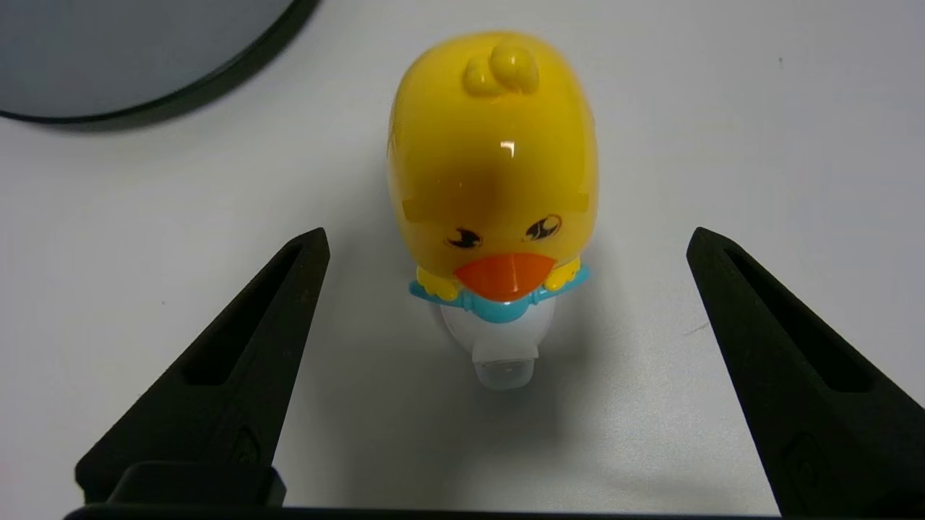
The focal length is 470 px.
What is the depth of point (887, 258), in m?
0.190
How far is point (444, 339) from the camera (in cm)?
18.7
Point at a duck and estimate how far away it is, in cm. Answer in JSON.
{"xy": [493, 143], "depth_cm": 8.3}
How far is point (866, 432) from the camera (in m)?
0.070
